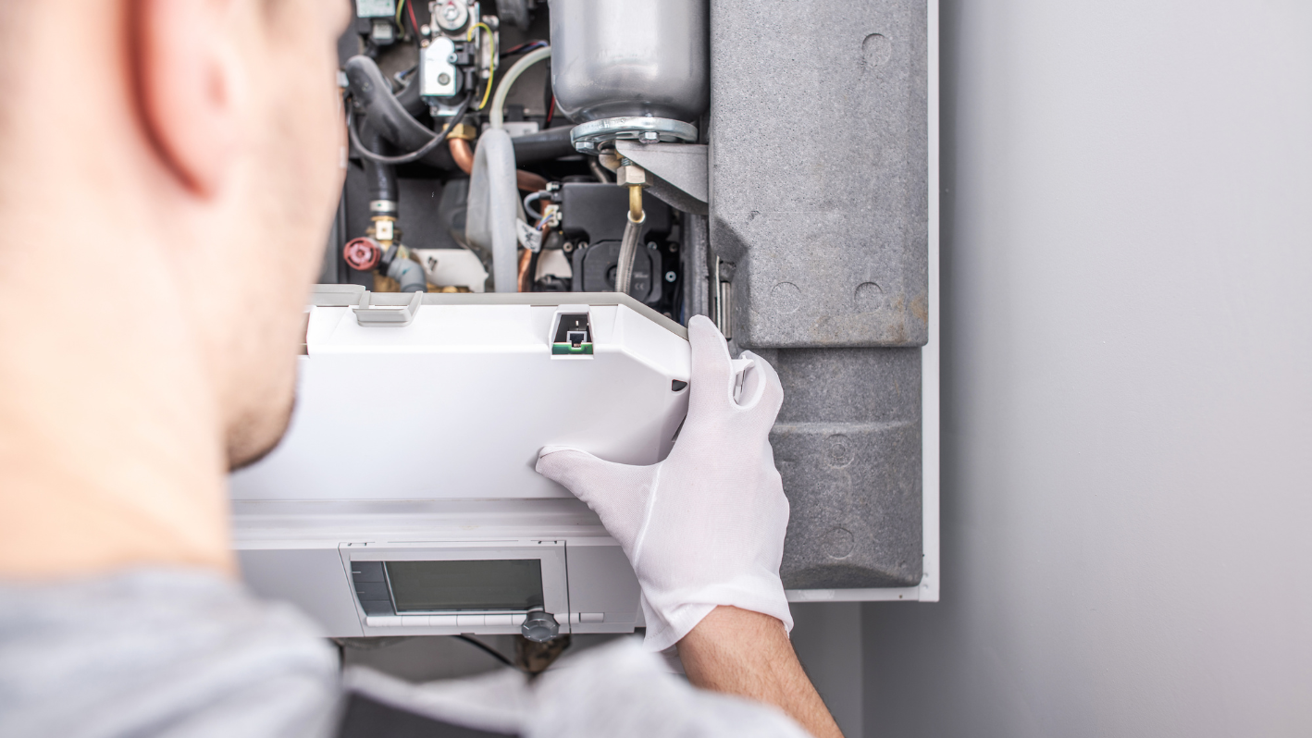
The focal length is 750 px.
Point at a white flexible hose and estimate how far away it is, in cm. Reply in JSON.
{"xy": [511, 80], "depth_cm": 55.6}
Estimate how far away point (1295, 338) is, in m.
0.278
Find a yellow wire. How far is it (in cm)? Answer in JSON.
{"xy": [493, 62], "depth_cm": 58.5}
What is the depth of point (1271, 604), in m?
0.288
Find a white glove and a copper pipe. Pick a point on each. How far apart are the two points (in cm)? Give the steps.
White glove: pixel (699, 499), depth ≈ 39.2 cm
Copper pipe: pixel (468, 166), depth ≈ 58.1 cm
Offset in the image plane ≈ 28.2 cm
Depth offset = 58.1 - 39.2 = 18.9 cm
Total distance = √(offset in the image plane² + depth offset²) = √(28.2² + 18.9²) = 33.9 cm
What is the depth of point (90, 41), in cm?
18.3
